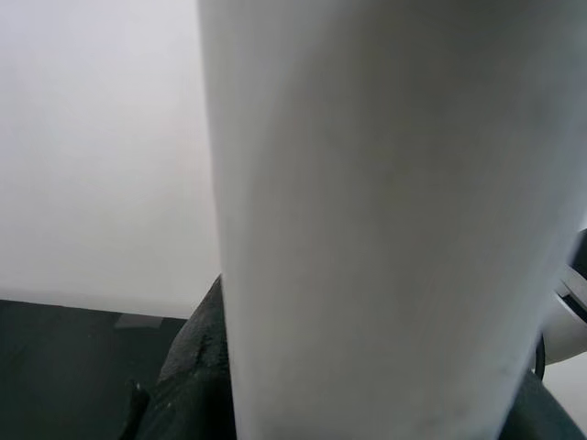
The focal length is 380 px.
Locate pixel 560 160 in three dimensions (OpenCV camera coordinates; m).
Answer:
(0.048, -0.010, 0.067)

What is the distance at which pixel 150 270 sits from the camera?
1.895 feet

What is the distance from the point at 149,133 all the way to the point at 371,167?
1.730ft

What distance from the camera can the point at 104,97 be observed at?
49.2 centimetres

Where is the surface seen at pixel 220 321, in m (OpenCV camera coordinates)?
(-0.014, 0.019, 0.068)

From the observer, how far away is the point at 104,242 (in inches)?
21.73

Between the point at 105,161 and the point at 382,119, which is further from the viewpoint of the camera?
the point at 105,161

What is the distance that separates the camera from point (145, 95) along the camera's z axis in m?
0.493

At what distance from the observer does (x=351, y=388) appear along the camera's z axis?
0.056 meters

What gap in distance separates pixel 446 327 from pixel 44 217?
23.87 inches

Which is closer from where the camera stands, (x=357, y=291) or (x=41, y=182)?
(x=357, y=291)

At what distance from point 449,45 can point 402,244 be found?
26 millimetres

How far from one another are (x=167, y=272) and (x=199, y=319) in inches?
21.58

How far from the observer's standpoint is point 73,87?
481 millimetres

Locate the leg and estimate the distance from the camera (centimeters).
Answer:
[384,221], 5.1 centimeters

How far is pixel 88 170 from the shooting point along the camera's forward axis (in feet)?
1.708

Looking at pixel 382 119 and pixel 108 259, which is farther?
pixel 108 259

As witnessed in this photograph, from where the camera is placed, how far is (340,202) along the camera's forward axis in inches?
2.06
